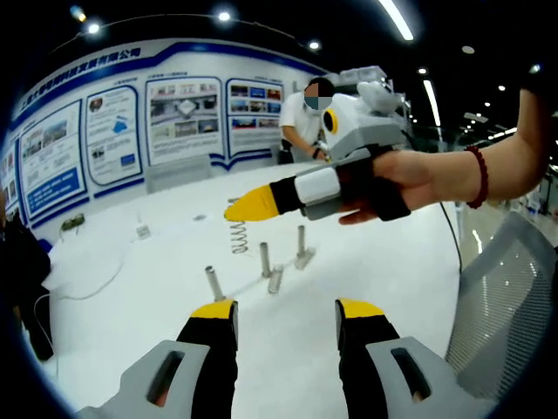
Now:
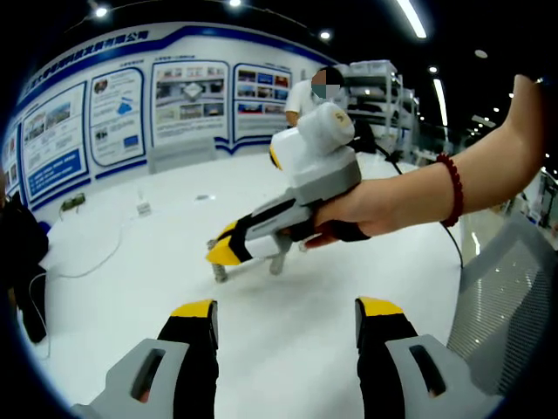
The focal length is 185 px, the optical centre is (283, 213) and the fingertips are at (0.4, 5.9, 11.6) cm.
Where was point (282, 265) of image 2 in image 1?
[279, 284]
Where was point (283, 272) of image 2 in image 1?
[281, 291]
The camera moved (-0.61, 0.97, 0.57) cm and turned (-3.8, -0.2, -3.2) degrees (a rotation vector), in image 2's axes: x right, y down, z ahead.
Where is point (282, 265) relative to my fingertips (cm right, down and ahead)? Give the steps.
In image 1: (279, 284)
Lens distortion: small
Corrected for the turn = (279, 284) rotated by (3.8, 0.2, 3.2) degrees = (276, 270)
Shift in x = 276 - 282 = -6 px, too small to triangulate
Depth by eye: about 25.7 cm
Right of the camera = (x - centre x) * depth / focal length = (282 - 283) * 25.7 / 185 = -0.1 cm
Down from the camera = (y - centre y) * depth / focal length = (265 - 213) * 25.7 / 185 = 7.2 cm
From the fingertips = (right, down, depth) - fingertips = (-0.1, 7.2, 25.7) - (0.4, 5.9, 11.6) = (-0.5, 1.3, 14.1) cm
Between the fingers? no
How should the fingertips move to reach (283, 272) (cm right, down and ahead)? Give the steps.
In image 1: (281, 291)
Lens distortion: small
Corrected for the turn = (281, 291) rotated by (3.8, 0.2, 3.2) degrees = (278, 277)
Shift in x = 278 - 283 = -5 px, too small to triangulate
Depth by eye: about 24.6 cm
Right of the camera: about 0.1 cm
Down from the camera: about 8.1 cm
From the fingertips = (right, down, depth) - fingertips = (0.1, 8.1, 24.6) - (0.4, 5.9, 11.6) = (-0.3, 2.2, 13.0) cm
Between the fingers? no
